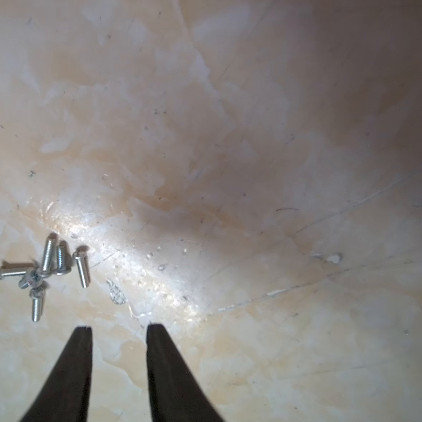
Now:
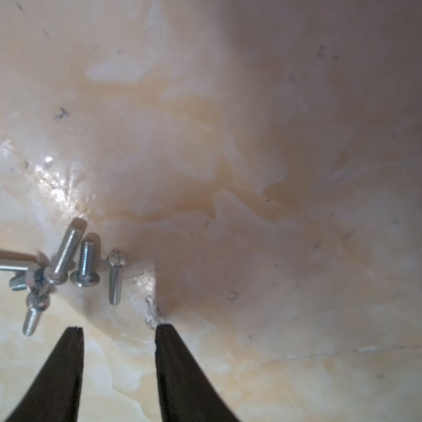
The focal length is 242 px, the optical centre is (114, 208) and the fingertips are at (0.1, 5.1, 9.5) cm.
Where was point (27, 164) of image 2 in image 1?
[18, 206]
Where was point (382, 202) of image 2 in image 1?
[230, 184]
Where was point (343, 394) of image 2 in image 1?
[275, 337]
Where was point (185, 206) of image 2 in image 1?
[112, 212]
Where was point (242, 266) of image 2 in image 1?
[160, 245]
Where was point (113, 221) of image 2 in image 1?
[72, 230]
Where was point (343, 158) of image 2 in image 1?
[193, 163]
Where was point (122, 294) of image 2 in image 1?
[90, 280]
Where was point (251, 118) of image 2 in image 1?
[132, 153]
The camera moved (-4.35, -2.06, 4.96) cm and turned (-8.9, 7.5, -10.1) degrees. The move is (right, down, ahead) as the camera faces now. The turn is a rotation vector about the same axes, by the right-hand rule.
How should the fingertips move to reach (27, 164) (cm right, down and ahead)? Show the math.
Match in image 1: (18, 206)
Lens distortion: small
Without the rotation = (18, 206) rotated by (8.9, -7.5, 10.1) degrees = (-18, 145)
Disparity in x = -18 - 27 = -45 px
Pixels from centre = -18 - 114 = -132 px
Depth = (focal length · move right - pixels from centre · move ahead) / disparity = (242 · (-4.35) - (-132) · 4.96) / (-45) = (-1052.7 - (-654.72)) / (-45) = -397.98 / (-45) = 8.8 cm
Right of the camera = (x - centre x) · depth / focal length = (27 - 114) · 8.8 / 242 = -3.2 cm
Down from the camera = (y - centre y) · depth / focal length = (164 - 208) · 8.8 / 242 = -1.6 cm
From the fingertips = (right, down, depth) - fingertips = (-3.2, -1.6, 8.8) - (0.1, 5.1, 9.5) = (-3.3, -6.7, -0.7) cm
Between the fingers? no
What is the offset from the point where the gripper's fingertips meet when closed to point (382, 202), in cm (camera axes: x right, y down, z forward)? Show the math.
Match in image 1: (230, 184)
Lens distortion: small
Without the rotation = (230, 184) rotated by (8.9, -7.5, 10.1) degrees = (201, 165)
Disparity in x = 201 - 382 = -181 px
Pixels from centre = 201 - 114 = 87 px
Depth = (focal length · move right - pixels from centre · move ahead) / disparity = (242 · (-4.35) - 87 · 4.96) / (-181) = (-1052.7 - 431.52) / (-181) = -1484.22 / (-181) = 8.2 cm
Right of the camera = (x - centre x) · depth / focal length = (382 - 114) · 8.2 / 242 = 9.1 cm
Down from the camera = (y - centre y) · depth / focal length = (202 - 208) · 8.2 / 242 = -0.2 cm
From the fingertips = (right, down, depth) - fingertips = (9.1, -0.2, 8.2) - (0.1, 5.1, 9.5) = (9.0, -5.3, -1.3) cm
Between the fingers? no
